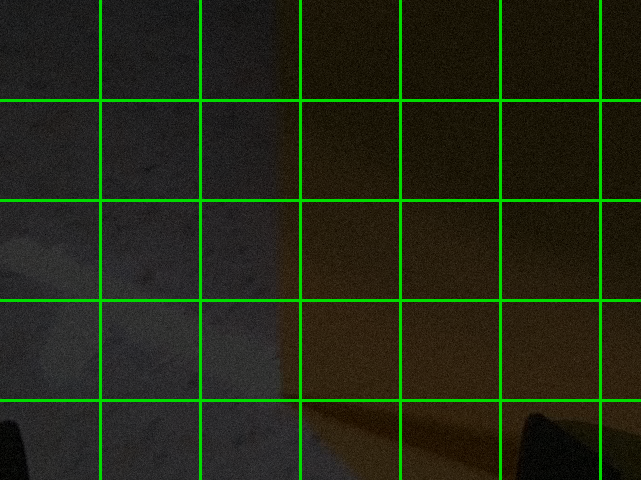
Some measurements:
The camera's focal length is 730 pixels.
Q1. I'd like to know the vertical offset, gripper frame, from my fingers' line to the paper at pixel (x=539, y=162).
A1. Up by 21 mm

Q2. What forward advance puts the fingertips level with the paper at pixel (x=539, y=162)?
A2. 46 mm

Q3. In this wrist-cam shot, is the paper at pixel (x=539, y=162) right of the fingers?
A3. Yes

